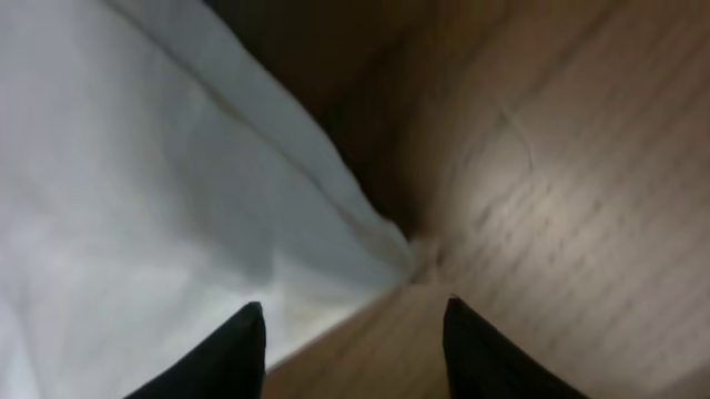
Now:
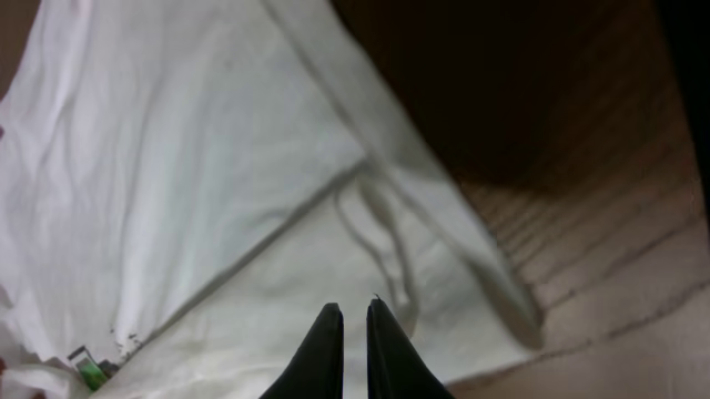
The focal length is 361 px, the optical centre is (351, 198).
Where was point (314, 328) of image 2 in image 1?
on the gripper
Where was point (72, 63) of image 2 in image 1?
out of view
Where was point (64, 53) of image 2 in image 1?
out of view
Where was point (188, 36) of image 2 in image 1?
out of view
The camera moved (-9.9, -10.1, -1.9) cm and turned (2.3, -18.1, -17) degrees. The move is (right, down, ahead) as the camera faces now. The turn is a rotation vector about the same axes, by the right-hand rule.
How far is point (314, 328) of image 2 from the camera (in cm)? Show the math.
Same point in image 1: it moves with the camera, so can't triangulate
Estimated depth ≈ 7.7 cm
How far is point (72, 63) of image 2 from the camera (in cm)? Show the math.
Same point in image 1: out of view, so can't triangulate
Estimated depth ≈ 21.9 cm
